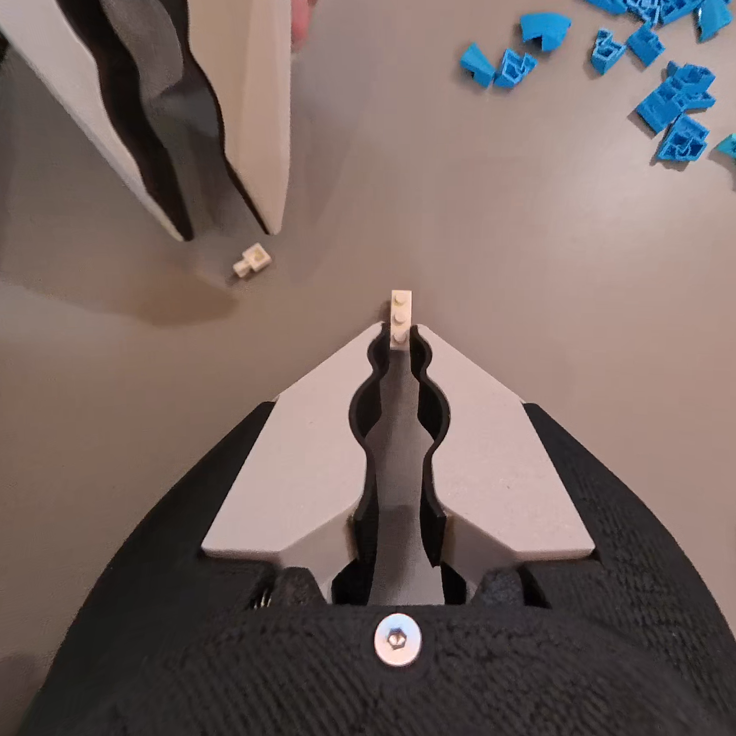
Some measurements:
(1) How far away from the viewer does the small white two-stud plate at (400, 315) sit? [cm] Reply in plain English.
Solution: The small white two-stud plate at (400, 315) has a depth from the camera of 15 centimetres.
(2) Give the depth of the point at (50, 166) relative to the camera. [cm] Reply in plain English.
Solution: The point at (50, 166) appears at a camera distance of 17 centimetres.
(3) How far are the small white two-stud plate at (400, 315) and the point at (50, 166) from each other? [cm] Reply in plain English.
Solution: The point at (50, 166) lies at a distance from the small white two-stud plate at (400, 315) of about 15 centimetres.
(4) please estimate depth for the point at (583, 492)
[cm] Reply in plain English.
Solution: The distance from the camera to the point at (583, 492) is 7 centimetres.
(5) What's the range from the camera to the point at (126, 441)? [cm] Reply in plain English.
Solution: The distance between the lens and the point at (126, 441) is 16 centimetres.
(6) Work out how far the point at (236, 392) is from the camera's viewpoint. [cm] Reply in plain English.
Solution: The point at (236, 392) has a depth from the camera of 16 centimetres.
(7) Taking 8 centimetres as the threshold, is the point at (524, 45) beyond it from the camera? Answer yes or no.
Solution: yes
